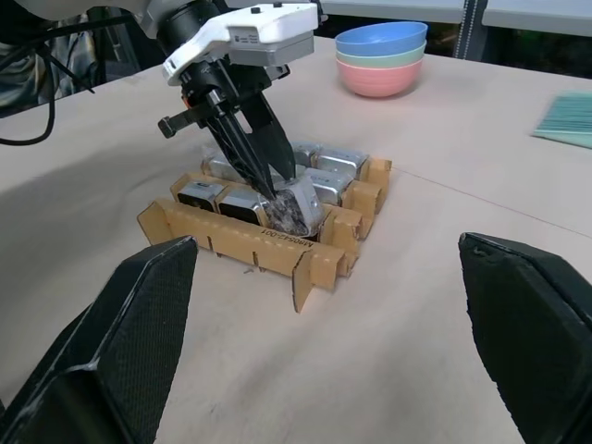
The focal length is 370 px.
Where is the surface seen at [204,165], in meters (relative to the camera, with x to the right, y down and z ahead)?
(-0.085, -0.054, 0.361)

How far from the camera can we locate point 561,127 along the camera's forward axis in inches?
17.22

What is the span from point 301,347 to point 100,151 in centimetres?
39.7

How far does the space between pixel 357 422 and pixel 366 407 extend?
1.0cm

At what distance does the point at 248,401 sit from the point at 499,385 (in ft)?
0.59

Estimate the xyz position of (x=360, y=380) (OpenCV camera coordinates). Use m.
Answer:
(0.044, 0.103, 0.229)

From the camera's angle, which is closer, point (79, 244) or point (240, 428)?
point (240, 428)

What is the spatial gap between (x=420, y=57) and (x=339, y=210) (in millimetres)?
338

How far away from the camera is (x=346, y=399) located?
0.726 feet

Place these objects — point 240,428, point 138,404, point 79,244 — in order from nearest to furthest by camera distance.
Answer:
point 138,404
point 240,428
point 79,244

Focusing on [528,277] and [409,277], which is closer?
[528,277]

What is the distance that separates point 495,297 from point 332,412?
0.17 metres

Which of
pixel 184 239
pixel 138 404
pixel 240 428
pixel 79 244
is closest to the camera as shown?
pixel 138 404

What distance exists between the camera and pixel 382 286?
28.4 centimetres

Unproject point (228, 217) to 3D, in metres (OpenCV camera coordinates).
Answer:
(-0.052, -0.001, 0.308)

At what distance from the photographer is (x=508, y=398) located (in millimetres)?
75

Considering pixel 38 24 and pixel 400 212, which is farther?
pixel 400 212

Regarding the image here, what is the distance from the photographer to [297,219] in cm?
28.3

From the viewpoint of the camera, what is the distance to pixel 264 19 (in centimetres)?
20.5

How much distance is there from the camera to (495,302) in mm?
81

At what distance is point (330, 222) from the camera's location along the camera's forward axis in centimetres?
29.5

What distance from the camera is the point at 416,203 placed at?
36.2 cm

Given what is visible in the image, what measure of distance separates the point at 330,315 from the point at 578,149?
0.37m
